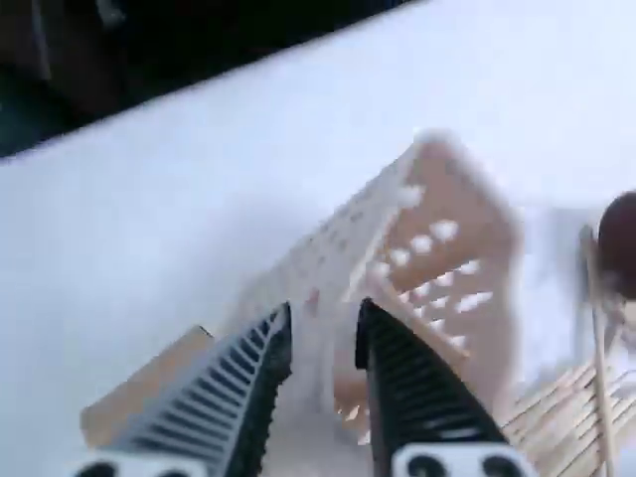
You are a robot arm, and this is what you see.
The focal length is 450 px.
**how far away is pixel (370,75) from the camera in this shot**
34.9 cm, roughly.

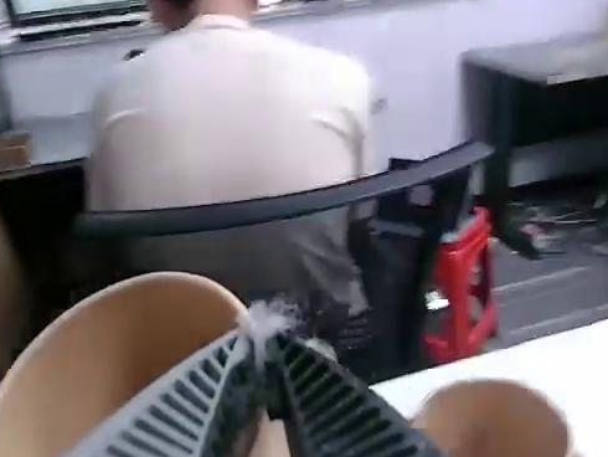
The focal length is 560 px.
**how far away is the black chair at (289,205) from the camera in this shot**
71.5 cm, roughly.

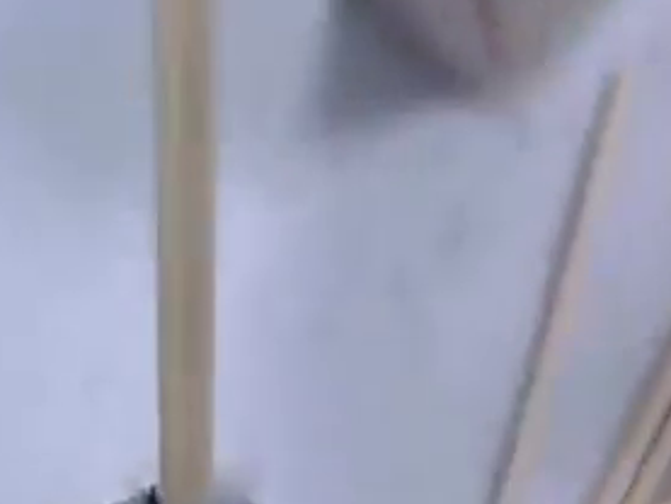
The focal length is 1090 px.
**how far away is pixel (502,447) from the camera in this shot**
27.3 cm, roughly.

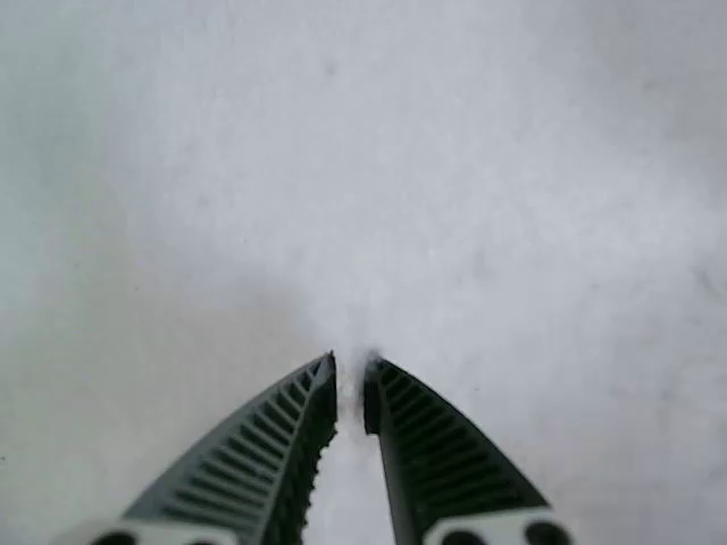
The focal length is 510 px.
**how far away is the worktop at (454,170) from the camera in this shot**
16.7 cm, roughly.

